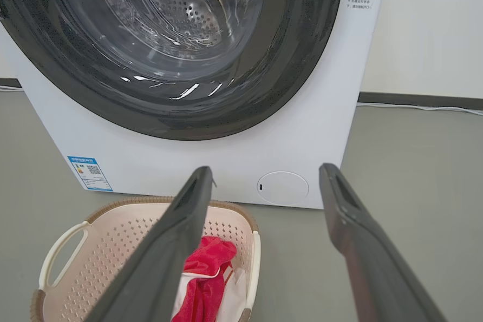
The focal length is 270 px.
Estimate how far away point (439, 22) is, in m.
0.885
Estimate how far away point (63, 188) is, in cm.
73.1
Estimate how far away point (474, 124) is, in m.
0.915
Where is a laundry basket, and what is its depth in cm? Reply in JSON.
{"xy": [116, 228], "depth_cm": 50.3}
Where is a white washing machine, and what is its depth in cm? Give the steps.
Location: (190, 34)
Edge pixels: (14, 70), (363, 70)
Size in the image = 363 − 14 = 349 px
Actual size ≈ 61.7 cm
Distance from the camera = focal length × actual size / size in the image = 270 × 61.7 / 349 = 47.7 cm
